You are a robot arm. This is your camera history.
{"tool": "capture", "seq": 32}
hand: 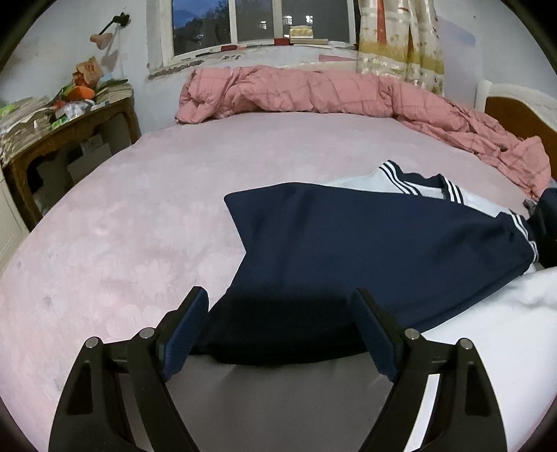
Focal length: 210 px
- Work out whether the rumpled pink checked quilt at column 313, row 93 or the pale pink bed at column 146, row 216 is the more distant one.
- The rumpled pink checked quilt is deeper.
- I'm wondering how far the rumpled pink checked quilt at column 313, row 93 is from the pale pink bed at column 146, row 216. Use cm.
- 76.8 cm or so.
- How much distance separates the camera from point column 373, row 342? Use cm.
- About 7.7 cm from the camera.
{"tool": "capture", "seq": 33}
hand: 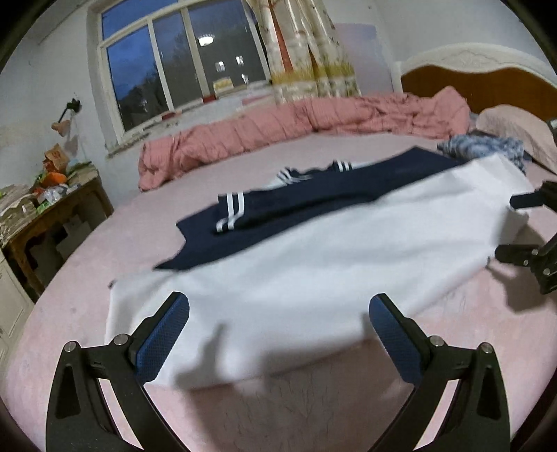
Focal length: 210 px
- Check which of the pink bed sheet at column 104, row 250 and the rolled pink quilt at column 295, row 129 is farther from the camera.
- It would be the rolled pink quilt.
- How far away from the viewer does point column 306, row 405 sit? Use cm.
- I'd estimate 10.2 cm.
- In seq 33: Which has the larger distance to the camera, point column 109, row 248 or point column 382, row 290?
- My answer is point column 109, row 248.
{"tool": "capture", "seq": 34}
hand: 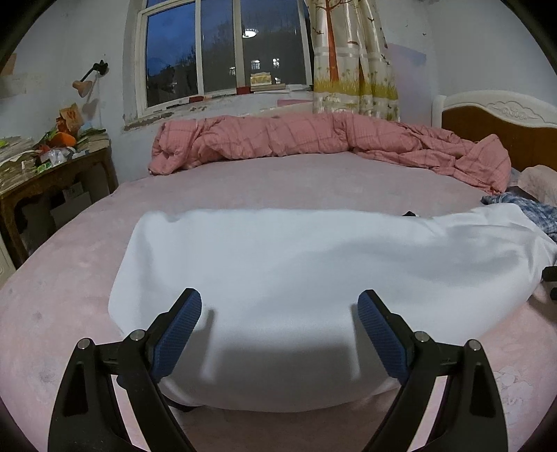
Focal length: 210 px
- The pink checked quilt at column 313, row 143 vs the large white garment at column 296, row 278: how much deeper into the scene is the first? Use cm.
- The gap is 74.3 cm.
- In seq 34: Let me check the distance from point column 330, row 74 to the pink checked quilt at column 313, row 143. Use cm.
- Around 49.0 cm.
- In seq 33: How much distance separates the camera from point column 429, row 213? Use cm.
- About 18.6 cm from the camera.
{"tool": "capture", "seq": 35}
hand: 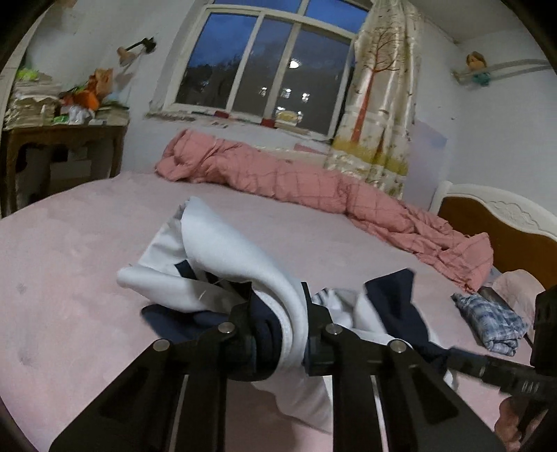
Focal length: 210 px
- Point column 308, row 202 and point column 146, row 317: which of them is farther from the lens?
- My answer is point column 308, row 202.
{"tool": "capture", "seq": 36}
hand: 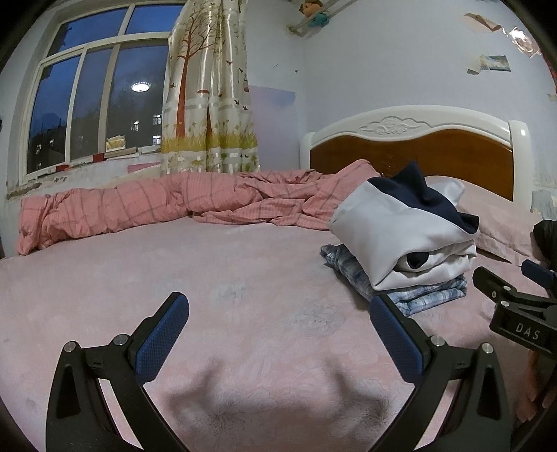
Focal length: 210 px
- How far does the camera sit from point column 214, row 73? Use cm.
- 93.0 cm.
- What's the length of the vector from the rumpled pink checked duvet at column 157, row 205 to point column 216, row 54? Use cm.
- My estimate is 94.6 cm.
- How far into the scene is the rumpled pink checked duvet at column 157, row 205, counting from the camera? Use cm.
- Estimated at 81.5 cm.
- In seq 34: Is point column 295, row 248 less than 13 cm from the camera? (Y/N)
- N
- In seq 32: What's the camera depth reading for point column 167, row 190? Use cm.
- Approximately 30.9 cm.
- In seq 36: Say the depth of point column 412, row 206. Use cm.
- It's roughly 25.3 cm from the lens.
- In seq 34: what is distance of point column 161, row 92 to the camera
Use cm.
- I'd estimate 108.8 cm.
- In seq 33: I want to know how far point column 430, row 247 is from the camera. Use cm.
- Point column 430, row 247 sits about 15.8 cm away.
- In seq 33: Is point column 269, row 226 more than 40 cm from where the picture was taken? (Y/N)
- N
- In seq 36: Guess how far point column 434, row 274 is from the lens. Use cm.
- About 21.6 cm from the camera.
